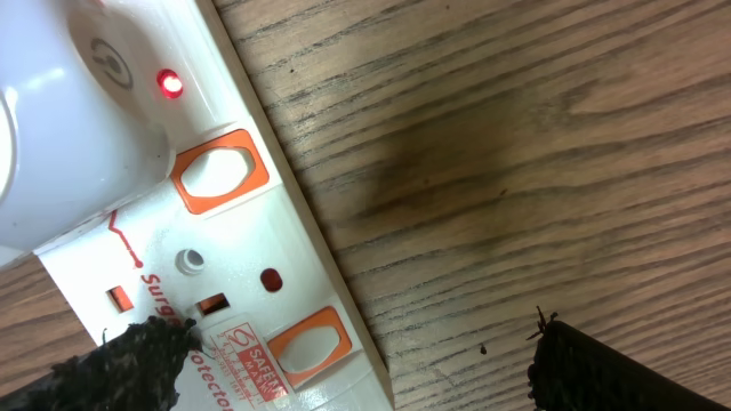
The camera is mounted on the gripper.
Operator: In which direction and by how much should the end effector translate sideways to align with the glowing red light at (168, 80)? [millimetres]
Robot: left 45 mm
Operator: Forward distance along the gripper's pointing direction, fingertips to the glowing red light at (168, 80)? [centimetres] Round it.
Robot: approximately 2 cm
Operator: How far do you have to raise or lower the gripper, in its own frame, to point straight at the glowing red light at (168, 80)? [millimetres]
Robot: up 62 mm
